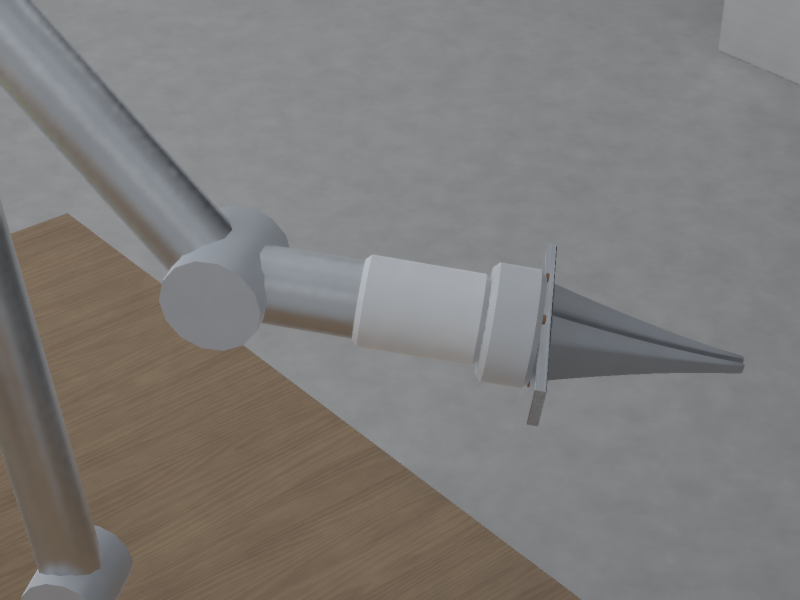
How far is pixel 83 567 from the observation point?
1022 millimetres

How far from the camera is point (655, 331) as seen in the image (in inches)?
33.64

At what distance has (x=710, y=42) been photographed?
366.5 centimetres

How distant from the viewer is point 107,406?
1380mm

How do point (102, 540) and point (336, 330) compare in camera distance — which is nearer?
point (336, 330)

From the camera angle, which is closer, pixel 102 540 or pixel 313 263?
pixel 313 263

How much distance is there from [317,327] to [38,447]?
8.85 inches

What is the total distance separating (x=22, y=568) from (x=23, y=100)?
1.643ft

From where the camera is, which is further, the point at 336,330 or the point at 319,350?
the point at 319,350

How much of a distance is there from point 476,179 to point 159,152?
231.1 cm

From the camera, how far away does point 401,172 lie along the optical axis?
314.4cm

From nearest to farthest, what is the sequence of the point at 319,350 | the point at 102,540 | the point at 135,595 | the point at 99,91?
the point at 99,91
the point at 102,540
the point at 135,595
the point at 319,350

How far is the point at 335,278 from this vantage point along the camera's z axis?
0.836m

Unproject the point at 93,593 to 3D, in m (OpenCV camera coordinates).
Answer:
(-0.191, 0.183, 1.021)

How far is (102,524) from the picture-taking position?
1254mm

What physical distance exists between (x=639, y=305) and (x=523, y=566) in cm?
158.6

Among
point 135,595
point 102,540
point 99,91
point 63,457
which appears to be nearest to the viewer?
point 99,91

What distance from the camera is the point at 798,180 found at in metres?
3.135

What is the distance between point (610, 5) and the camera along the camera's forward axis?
383.4 cm

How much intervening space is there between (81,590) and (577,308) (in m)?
0.375

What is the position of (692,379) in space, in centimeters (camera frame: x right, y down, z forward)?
(46.1, 12.5, 258.7)

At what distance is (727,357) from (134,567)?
0.542 meters

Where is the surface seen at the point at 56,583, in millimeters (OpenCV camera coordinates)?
(-212, 175, 1014)
